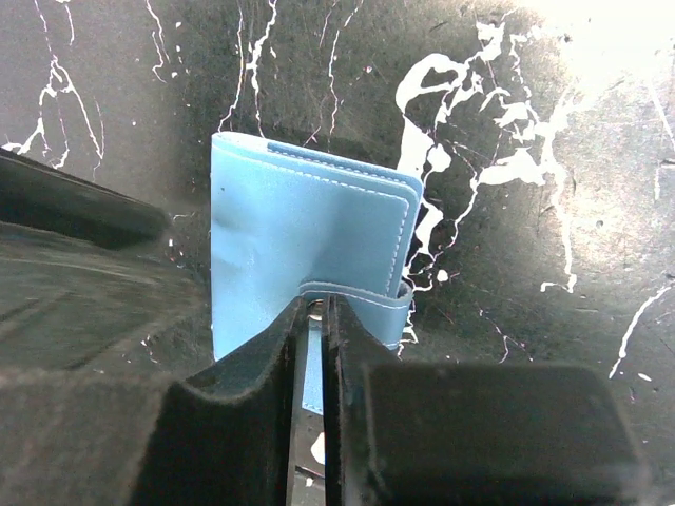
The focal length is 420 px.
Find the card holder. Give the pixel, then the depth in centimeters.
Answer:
(306, 232), 14.2 centimeters

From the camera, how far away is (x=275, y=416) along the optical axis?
0.09m

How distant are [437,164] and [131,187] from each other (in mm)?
130

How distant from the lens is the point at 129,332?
11.1 centimetres

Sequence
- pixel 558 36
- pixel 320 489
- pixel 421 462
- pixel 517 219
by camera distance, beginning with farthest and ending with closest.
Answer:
1. pixel 320 489
2. pixel 517 219
3. pixel 558 36
4. pixel 421 462

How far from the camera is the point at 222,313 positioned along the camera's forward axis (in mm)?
176

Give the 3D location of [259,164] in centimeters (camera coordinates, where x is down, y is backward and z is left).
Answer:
(-3.0, -13.7, 2.6)

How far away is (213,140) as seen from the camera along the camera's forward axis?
144 mm

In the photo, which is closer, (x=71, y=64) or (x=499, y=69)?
(x=499, y=69)

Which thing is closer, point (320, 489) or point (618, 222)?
point (618, 222)

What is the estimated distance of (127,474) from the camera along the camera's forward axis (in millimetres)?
32

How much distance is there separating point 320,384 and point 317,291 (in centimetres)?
4.5

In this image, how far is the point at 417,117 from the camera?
0.13 m

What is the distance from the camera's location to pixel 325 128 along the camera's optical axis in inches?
5.60

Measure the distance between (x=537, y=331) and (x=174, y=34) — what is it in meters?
0.17

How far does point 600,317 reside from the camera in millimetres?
141

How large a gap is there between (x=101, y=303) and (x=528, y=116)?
0.425 feet

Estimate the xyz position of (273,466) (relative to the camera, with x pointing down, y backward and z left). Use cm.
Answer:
(4.2, -8.2, 1.3)
